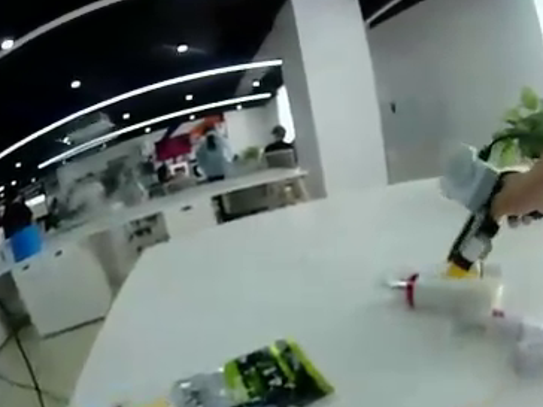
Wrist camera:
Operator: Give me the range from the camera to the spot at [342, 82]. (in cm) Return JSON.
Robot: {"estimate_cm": 271.5}
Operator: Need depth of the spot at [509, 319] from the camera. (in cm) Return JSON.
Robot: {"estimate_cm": 25.0}
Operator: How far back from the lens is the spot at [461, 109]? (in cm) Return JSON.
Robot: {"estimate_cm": 249.3}
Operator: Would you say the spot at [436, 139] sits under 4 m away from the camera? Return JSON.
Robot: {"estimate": true}
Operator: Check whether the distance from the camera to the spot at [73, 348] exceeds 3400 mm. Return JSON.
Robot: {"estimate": false}
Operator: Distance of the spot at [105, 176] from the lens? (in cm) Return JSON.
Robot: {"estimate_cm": 484.4}
